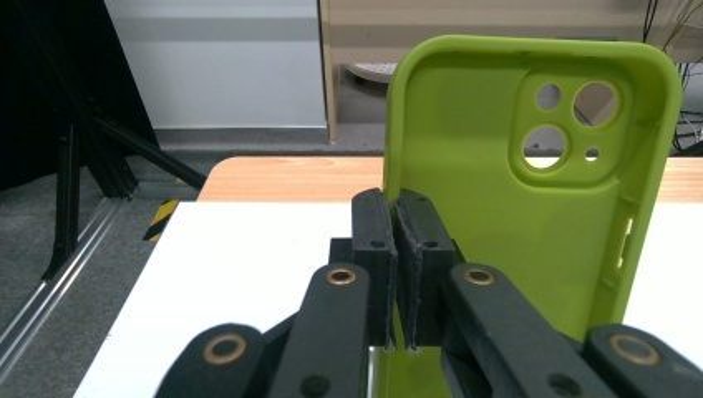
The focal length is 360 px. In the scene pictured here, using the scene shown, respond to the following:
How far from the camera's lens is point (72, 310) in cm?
99.7

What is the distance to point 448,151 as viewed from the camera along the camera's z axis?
0.097 meters

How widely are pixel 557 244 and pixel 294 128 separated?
1414mm

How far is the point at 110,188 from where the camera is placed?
1.269 meters

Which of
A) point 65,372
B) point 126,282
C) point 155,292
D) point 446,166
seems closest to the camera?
point 446,166

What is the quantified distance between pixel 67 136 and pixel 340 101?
3.556 ft

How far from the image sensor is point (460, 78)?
0.091 meters

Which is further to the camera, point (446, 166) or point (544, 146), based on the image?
point (544, 146)

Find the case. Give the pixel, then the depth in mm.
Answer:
(506, 224), 108 mm

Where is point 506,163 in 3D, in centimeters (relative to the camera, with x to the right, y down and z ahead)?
(4.3, -1.0, 10.0)

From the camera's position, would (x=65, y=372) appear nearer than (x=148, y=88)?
Yes

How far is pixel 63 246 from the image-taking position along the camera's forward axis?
3.545 ft

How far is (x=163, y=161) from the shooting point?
1201mm

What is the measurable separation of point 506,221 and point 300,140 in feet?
4.677

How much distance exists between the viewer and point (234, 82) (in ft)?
4.323

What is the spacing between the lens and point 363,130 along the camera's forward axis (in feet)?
5.141

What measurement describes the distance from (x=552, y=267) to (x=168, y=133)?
161.1 cm

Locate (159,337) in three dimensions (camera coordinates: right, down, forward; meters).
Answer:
(-0.123, 0.088, 0.228)
